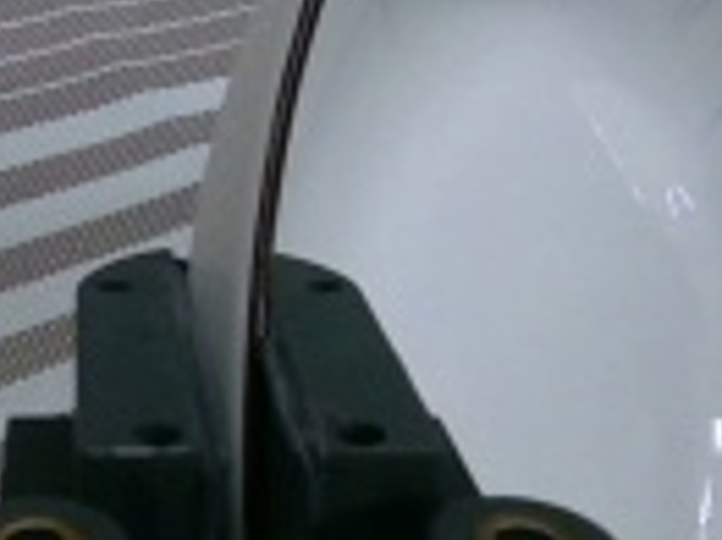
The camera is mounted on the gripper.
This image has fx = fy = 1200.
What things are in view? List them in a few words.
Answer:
Dark gripper jaws, white dish with dark rim, striped surface
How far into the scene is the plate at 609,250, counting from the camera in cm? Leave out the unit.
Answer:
19.9
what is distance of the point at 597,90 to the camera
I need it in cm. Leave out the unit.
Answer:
19.6
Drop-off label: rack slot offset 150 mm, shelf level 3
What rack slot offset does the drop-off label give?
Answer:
150 mm
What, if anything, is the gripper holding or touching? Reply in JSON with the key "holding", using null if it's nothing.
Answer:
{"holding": "white dish with a dark rim"}
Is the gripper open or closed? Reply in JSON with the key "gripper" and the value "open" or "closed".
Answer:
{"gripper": "closed"}
